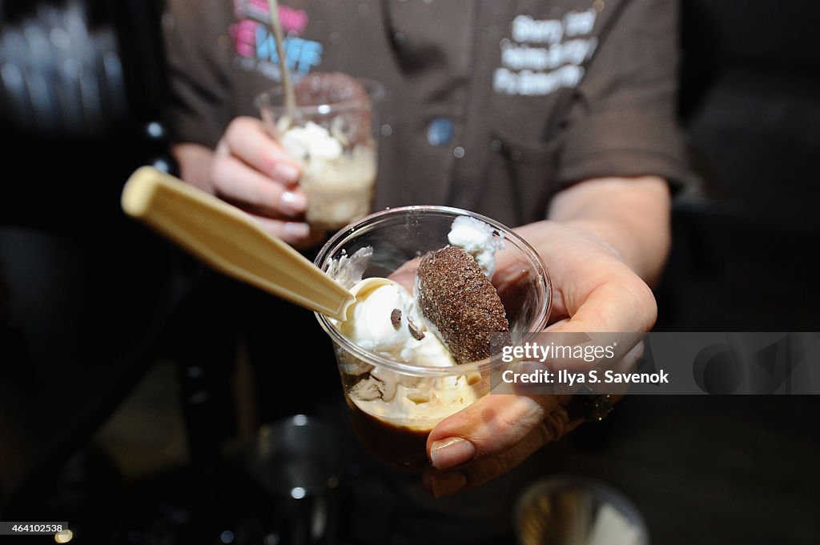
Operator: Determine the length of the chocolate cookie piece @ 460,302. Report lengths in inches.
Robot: 1.5 inches.
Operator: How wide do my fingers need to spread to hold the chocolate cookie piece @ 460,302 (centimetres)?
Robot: Roughly 2.4 centimetres.
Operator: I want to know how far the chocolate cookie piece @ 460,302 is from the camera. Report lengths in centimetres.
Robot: That's 26.1 centimetres.
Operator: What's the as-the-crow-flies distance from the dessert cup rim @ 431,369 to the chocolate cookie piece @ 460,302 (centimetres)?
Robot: Roughly 3.0 centimetres in a straight line.
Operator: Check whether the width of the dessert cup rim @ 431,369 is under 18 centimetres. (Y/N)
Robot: Y
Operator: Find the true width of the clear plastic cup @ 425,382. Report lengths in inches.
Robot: I'd say 2.9 inches.
